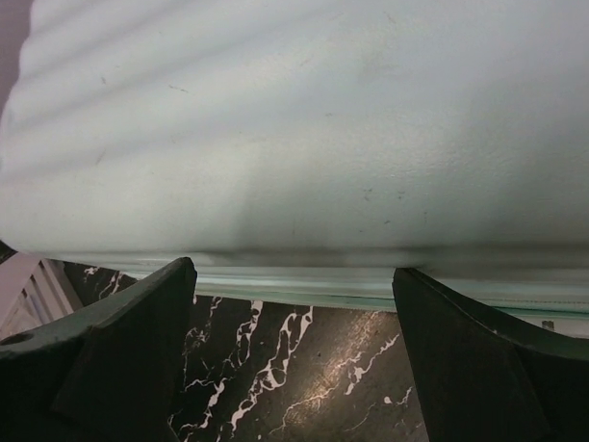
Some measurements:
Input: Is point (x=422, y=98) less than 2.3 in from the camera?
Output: No
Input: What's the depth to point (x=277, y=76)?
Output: The depth is 4.8 in.
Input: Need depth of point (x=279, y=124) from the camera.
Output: Close to 4.8 in.
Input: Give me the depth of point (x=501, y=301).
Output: Roughly 5.5 in from the viewpoint.
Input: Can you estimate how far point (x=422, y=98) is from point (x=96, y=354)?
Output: Around 4.0 in.
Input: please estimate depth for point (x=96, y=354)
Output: Depth: 3.1 in.
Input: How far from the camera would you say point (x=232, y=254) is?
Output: 5.7 in or so.
